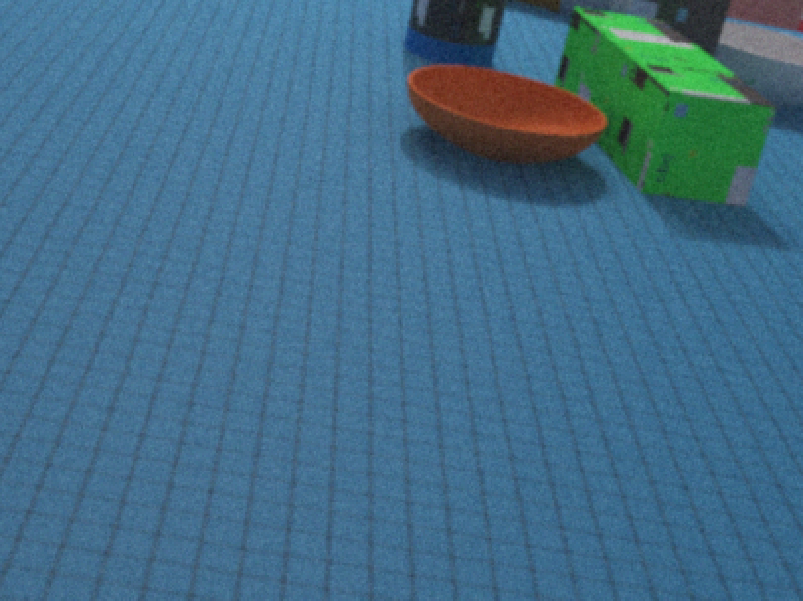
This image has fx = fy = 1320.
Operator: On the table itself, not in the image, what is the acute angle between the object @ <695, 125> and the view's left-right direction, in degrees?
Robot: 80
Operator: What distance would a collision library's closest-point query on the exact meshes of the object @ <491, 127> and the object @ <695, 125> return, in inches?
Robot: 0.6
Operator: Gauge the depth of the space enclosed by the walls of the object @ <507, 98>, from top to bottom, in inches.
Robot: 1.0
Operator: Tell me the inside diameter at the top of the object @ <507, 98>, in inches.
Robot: 4.1
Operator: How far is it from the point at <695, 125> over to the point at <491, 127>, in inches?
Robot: 4.3
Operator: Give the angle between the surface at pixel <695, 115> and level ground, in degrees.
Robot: 90
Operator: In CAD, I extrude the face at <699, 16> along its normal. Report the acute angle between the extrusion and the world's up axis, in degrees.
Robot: 90
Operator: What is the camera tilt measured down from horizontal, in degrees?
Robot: 25
